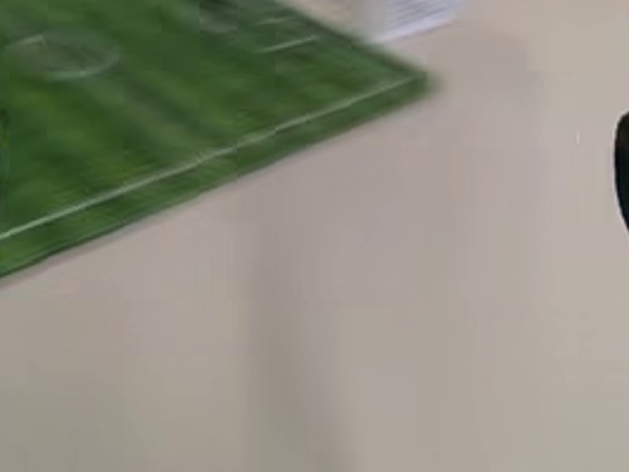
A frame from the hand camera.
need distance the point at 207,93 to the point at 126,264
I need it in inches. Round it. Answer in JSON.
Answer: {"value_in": 4}
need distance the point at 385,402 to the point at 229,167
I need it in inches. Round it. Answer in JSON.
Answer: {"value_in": 4}
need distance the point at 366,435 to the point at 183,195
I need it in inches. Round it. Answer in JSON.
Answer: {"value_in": 4}
